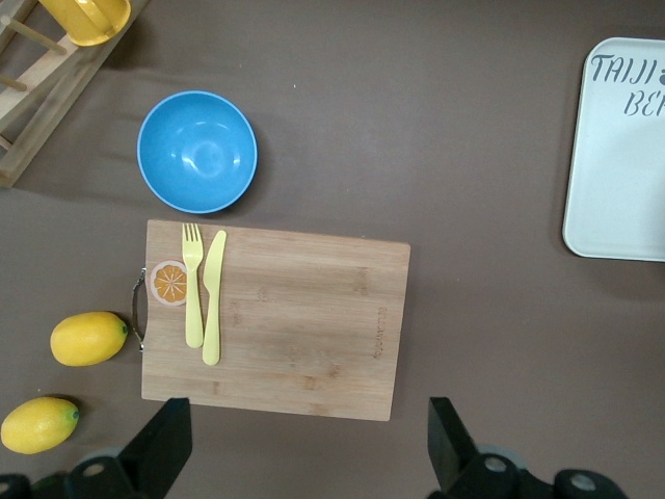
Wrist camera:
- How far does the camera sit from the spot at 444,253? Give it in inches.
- 20.4 inches
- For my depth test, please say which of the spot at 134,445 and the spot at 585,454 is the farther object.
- The spot at 585,454
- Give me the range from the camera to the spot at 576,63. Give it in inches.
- 19.4 inches
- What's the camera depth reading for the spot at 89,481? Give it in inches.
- 3.9 inches
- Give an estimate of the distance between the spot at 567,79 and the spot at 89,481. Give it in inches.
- 23.4 inches
